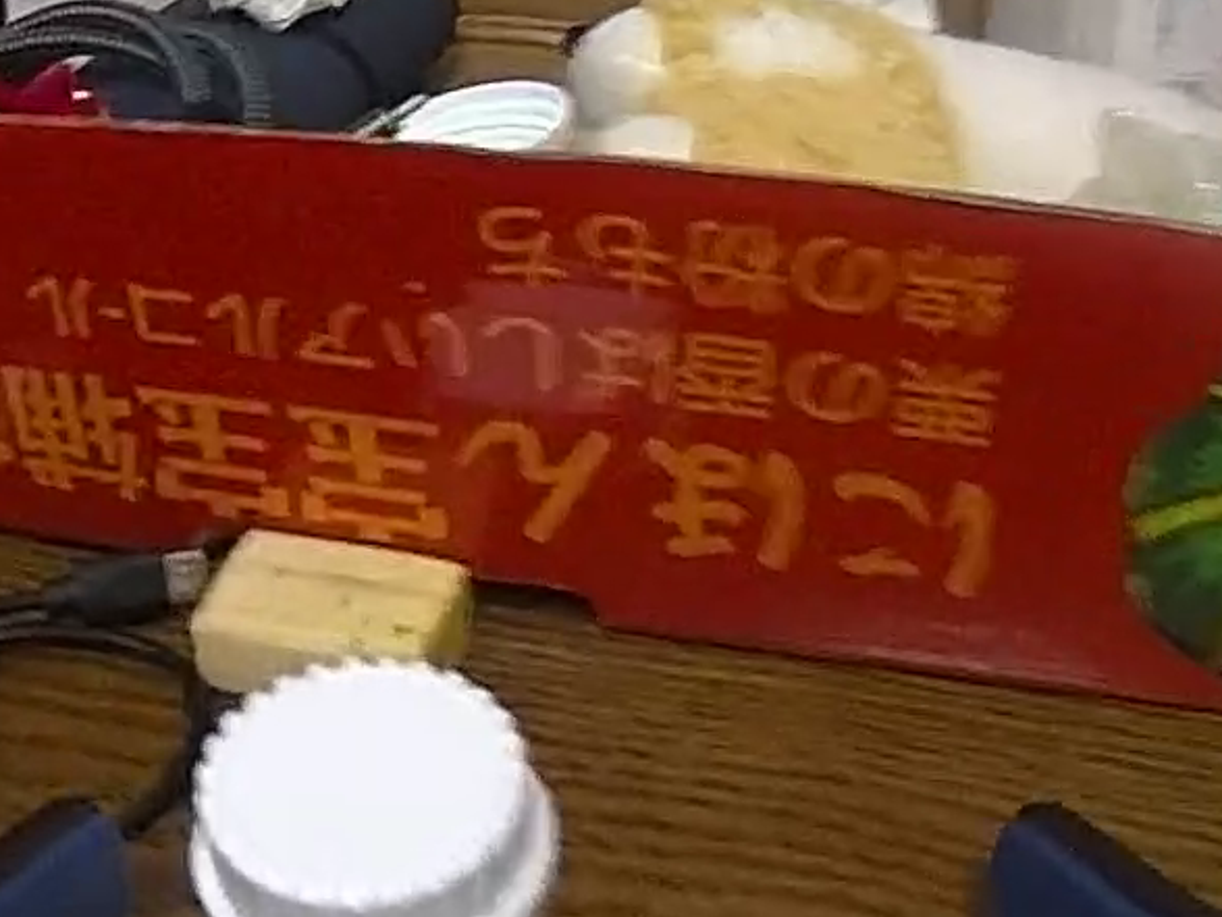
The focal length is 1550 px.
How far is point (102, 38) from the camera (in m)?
0.297
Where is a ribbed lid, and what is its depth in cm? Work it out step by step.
Location: (370, 859)
Edge pixels: (190, 834), (558, 834)
Span in the image = 558 - 190 = 368 px
Real span ≈ 4.1 cm
Distance from the camera = focal length * real span / span in the image = 1550 * 4.1 / 368 = 17.3 cm
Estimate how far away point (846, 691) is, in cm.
20.3
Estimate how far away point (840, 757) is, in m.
0.194
